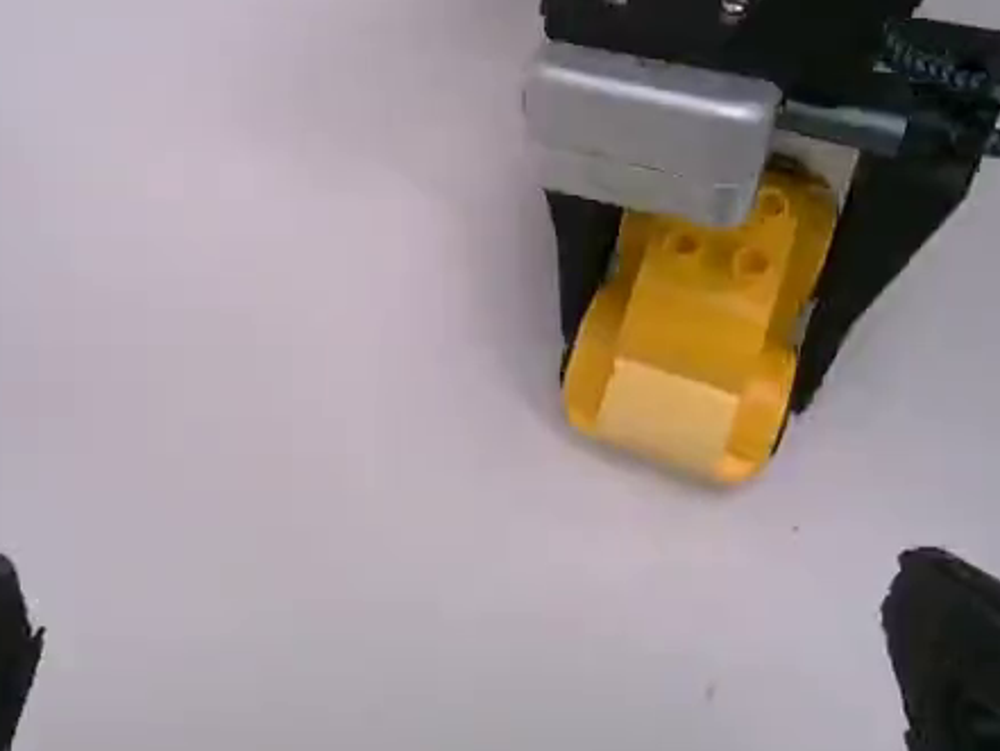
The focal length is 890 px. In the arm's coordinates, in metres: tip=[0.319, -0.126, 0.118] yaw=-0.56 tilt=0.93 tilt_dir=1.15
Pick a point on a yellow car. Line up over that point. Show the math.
Yellow car: pixel (690, 339)
Where the gripper would land: (569, 668)
Offset right in the picture ≈ 0.037 m
Offset up in the picture ≈ 0.073 m
Picture right, in the arm's axes = (cos(yaw), sin(yaw)) = (cos(-0.56), sin(-0.56)) = (0.847, -0.531)
Picture up, in the arm's axes = (-sin(yaw), cos(yaw)) = (0.531, 0.847)
Move = offset right × picture right + offset up × picture up = 0.037 × (0.847, -0.531) + 0.073 × (0.531, 0.847) = (0.070, 0.042) m
New position = tip + move = (0.319, -0.126) + (0.070, 0.042) = (0.389, -0.084) m
Length of the move = √(0.070² + 0.042²) = 0.082 m
Lined up before the move (within 0.02 m)? 0.082 ≥ 0.02, so no
